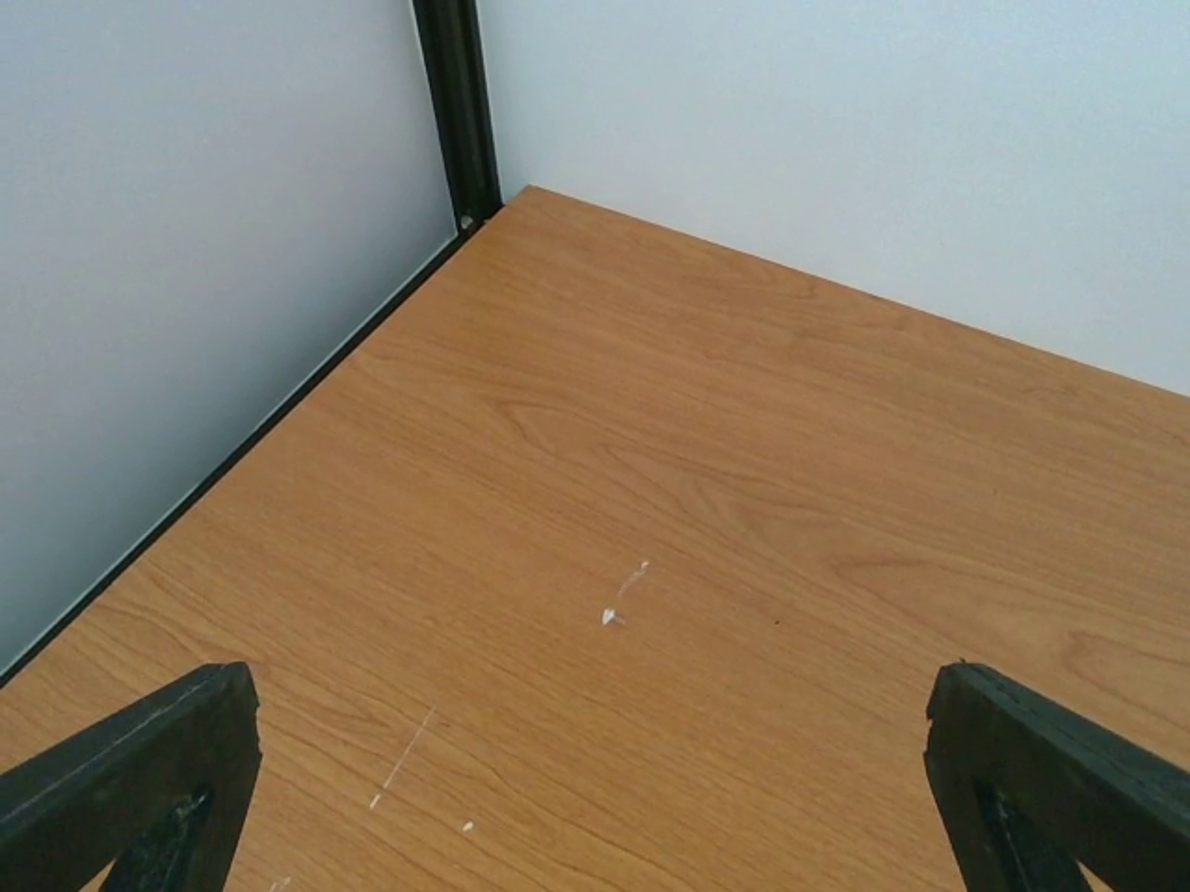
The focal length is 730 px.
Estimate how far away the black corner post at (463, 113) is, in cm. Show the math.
True size ≈ 3.9 cm
Edge pixels: (435, 119), (488, 108)
Size in the image = √((488 − 435)² + (119 − 108)²) = 54 px
Distance = focal length × true size / size in the image = 730 × 3.9 / 54 = 52.7 cm
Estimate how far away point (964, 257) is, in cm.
43.3
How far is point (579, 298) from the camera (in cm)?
48.1
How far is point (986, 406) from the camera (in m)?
0.422
